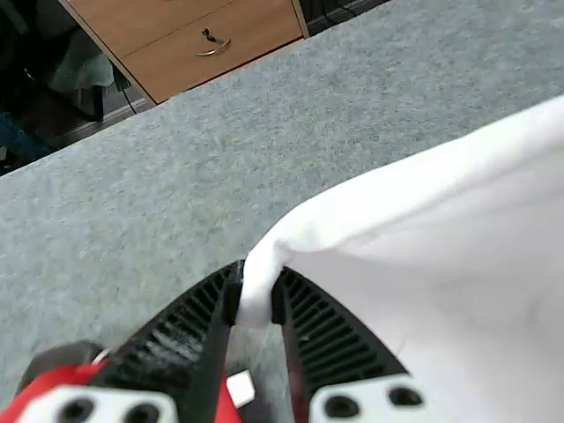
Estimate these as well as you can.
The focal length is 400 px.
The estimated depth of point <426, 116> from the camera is 33cm.
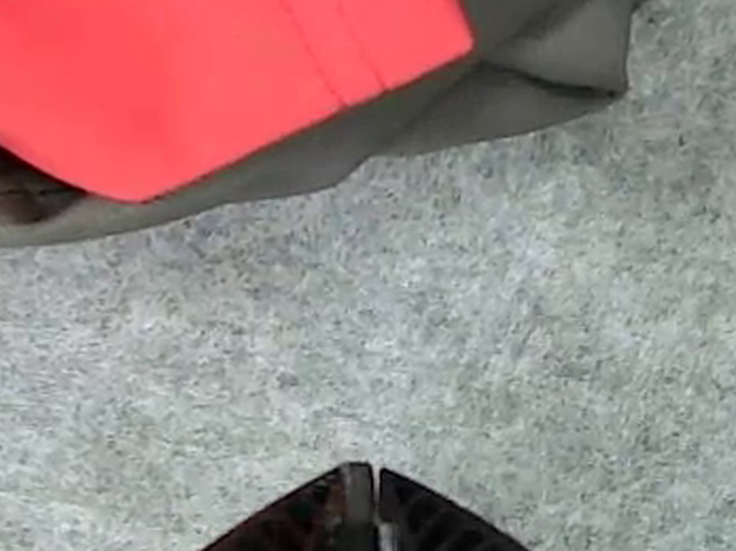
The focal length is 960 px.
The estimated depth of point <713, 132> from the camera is 18cm.
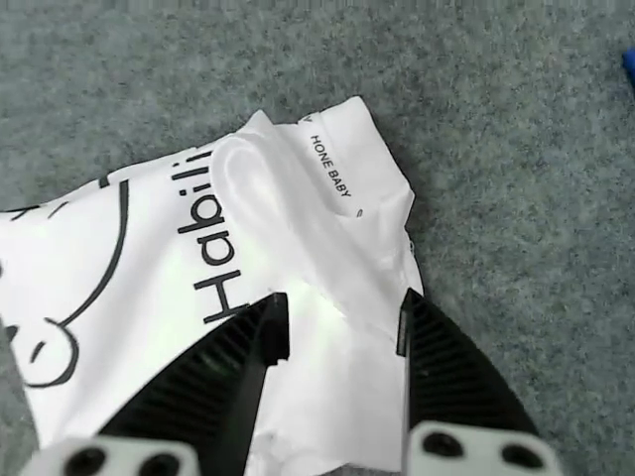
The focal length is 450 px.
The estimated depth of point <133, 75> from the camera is 21cm.
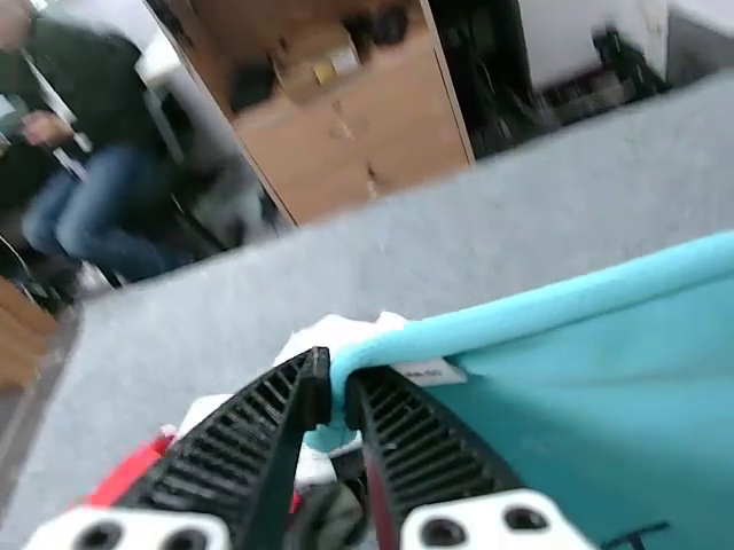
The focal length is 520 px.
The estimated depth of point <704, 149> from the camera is 43cm.
